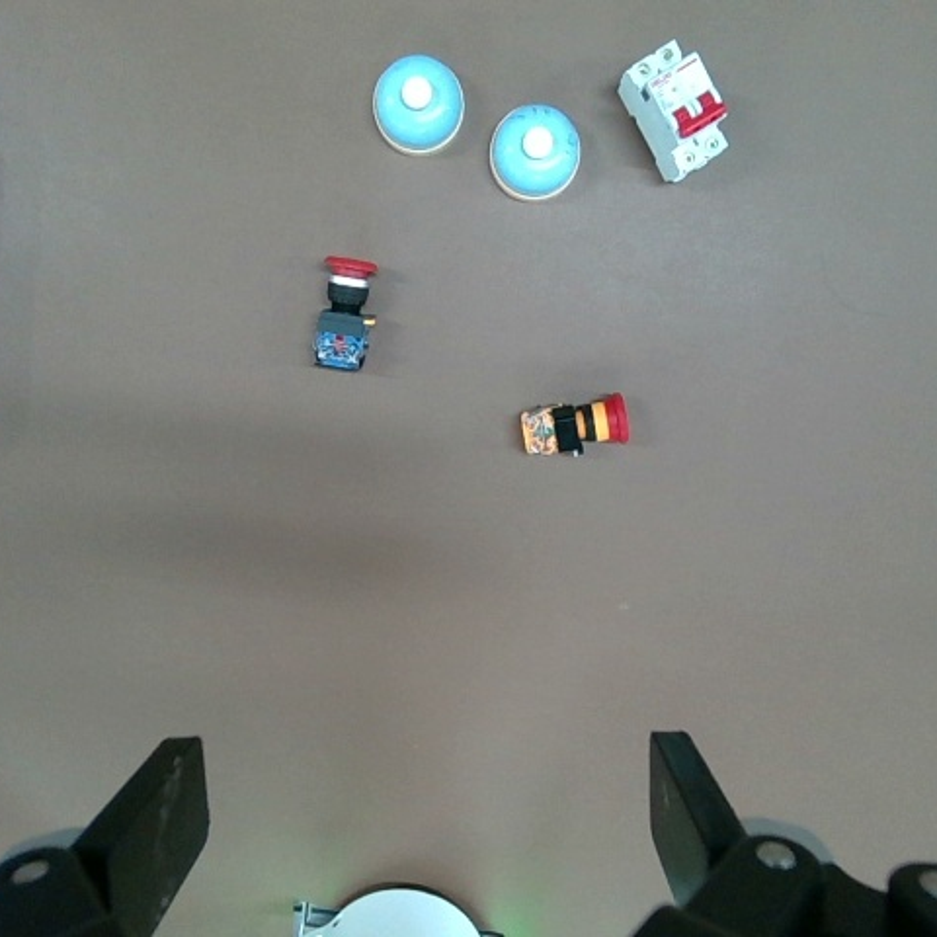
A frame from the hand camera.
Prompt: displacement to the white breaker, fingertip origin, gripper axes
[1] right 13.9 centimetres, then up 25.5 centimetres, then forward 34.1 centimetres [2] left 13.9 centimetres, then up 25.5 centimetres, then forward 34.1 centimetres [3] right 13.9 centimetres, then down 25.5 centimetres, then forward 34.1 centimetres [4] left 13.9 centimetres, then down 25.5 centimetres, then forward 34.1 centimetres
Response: 1

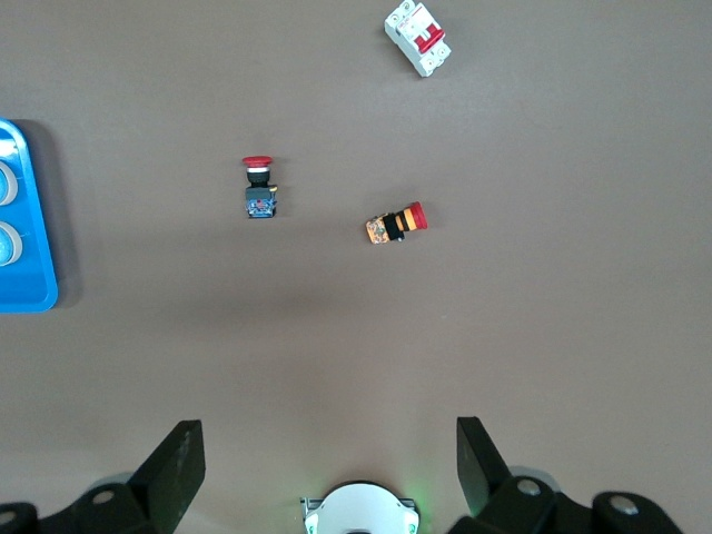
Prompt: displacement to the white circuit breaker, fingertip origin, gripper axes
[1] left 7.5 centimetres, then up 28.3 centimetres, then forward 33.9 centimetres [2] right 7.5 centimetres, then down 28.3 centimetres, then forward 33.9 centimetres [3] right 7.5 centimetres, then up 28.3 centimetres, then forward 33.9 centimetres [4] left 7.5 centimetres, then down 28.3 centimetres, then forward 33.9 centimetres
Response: 3

